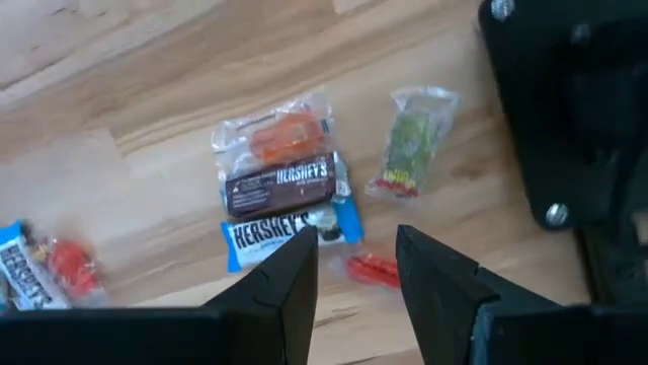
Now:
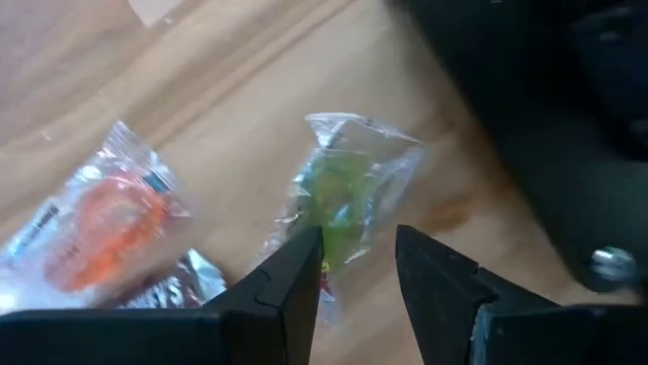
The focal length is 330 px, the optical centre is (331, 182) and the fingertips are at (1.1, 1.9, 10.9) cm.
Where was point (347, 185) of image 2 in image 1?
[418, 129]
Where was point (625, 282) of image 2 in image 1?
[566, 226]
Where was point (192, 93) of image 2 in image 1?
[348, 57]
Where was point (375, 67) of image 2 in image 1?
[457, 69]
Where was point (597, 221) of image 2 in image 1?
[563, 195]
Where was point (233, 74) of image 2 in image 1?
[372, 54]
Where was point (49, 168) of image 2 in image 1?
[262, 77]
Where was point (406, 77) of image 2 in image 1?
[475, 80]
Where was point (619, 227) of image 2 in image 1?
[574, 200]
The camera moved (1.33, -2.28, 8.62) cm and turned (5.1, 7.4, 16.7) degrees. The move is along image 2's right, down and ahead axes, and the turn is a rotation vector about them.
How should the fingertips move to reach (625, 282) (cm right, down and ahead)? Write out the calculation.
Match in image 1: (566, 226)
Lens distortion: small
With the camera's turn undone = (566, 226) rotated by (-5.1, -7.4, -16.7) degrees = (515, 192)
Shift in x = 515 - 625 = -110 px
Pixels from centre = 515 - 331 = 184 px
Depth = (focal length · move right - pixels from centre · move ahead) / shift = (330 · 1.33 - 184 · 8.62) / (-110) = (438.9 - 1586.08) / (-110) = -1147.18 / (-110) = 10.4 cm
Right of the camera = (x - centre x) · depth / focal length = (625 - 331) · 10.4 / 330 = 9.3 cm
Down from the camera = (y - centre y) · depth / focal length = (282 - 182) · 10.4 / 330 = 3.2 cm
From the fingertips = (right, down, depth) - fingertips = (9.3, 3.2, 10.4) - (1.1, 1.9, 10.9) = (8.2, 1.3, -0.5) cm
Would the fingertips close on that exact spot? no
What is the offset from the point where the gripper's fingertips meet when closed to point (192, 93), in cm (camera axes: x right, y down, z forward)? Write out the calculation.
Match in image 1: (348, 57)
Lens distortion: small
With the camera's turn undone = (348, 57) rotated by (-5.1, -7.4, -16.7) degrees = (274, 95)
Shift in x = 274 - 192 = 82 px
Pixels from centre = 274 - 331 = -57 px
Depth = (focal length · move right - pixels from centre · move ahead) / shift = (330 · 1.33 - (-57) · 8.62) / 82 = (438.9 - (-491.34)) / 82 = 930.24 / 82 = 11.3 cm
Right of the camera = (x - centre x) · depth / focal length = (192 - 331) · 11.3 / 330 = -4.8 cm
Down from the camera = (y - centre y) · depth / focal length = (93 - 182) · 11.3 / 330 = -3.0 cm
From the fingertips = (right, down, depth) - fingertips = (-4.8, -3.0, 11.3) - (1.1, 1.9, 10.9) = (-5.9, -4.9, 0.4) cm
Would the fingertips close on that exact spot? no
